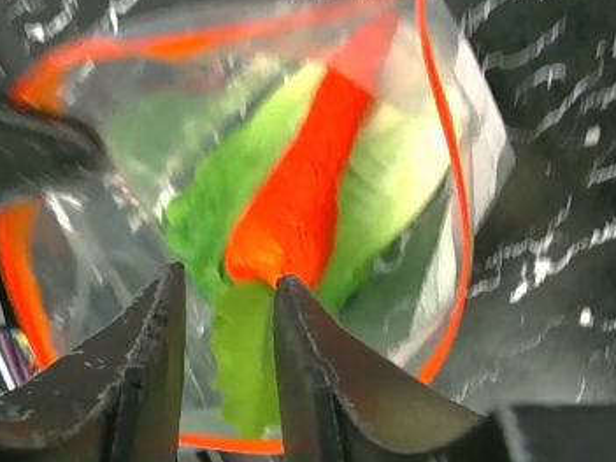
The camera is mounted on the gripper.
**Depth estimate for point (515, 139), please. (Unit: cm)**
That's 37.6cm.

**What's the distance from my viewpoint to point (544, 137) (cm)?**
About 37.0cm from the camera.

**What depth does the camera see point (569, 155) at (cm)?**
Somewhere near 36.4cm.

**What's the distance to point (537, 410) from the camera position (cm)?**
That's 3.6cm.

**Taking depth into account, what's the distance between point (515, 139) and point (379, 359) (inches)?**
It comes to 11.9in.

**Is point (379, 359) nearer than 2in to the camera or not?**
no

